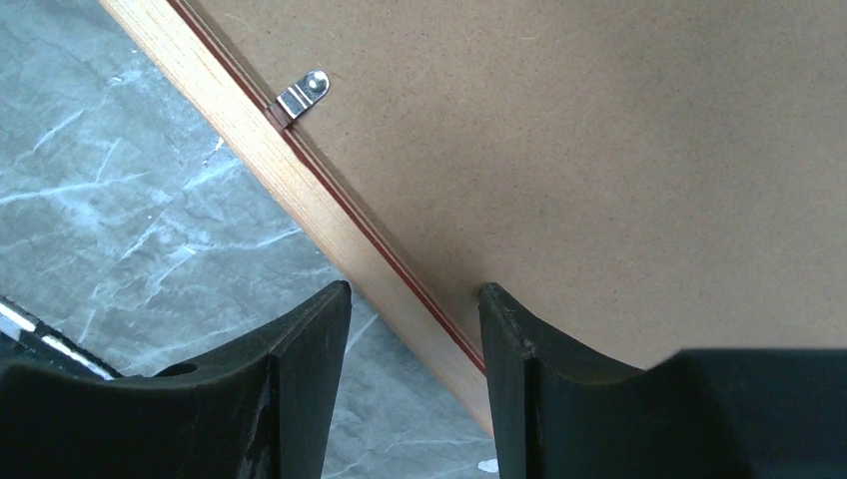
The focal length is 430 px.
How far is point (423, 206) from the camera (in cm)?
14.2
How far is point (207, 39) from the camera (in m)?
0.118
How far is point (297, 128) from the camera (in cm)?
13.1
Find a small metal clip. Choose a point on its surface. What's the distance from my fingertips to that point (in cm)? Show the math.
Where the fingertips would meet: pixel (414, 292), depth ≈ 14.9 cm
Small metal clip: pixel (301, 95), depth ≈ 12.6 cm
Forward = object depth − fingertip depth = 12.6 − 14.9 = -2.3 cm
Right of the fingertips ≈ -3.2 cm
Down from the fingertips ≈ -6.0 cm
Total distance = √(forward² + right² + down²) = √((-2.3)² + (-3.2)² + (-6.0)²) = 7.2 cm
